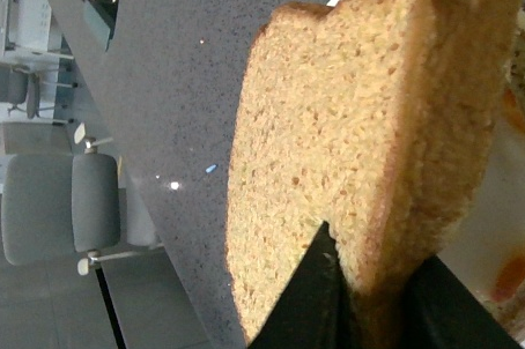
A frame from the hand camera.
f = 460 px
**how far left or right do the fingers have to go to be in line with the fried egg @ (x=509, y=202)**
right 42 mm

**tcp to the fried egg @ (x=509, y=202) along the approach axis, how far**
16 mm

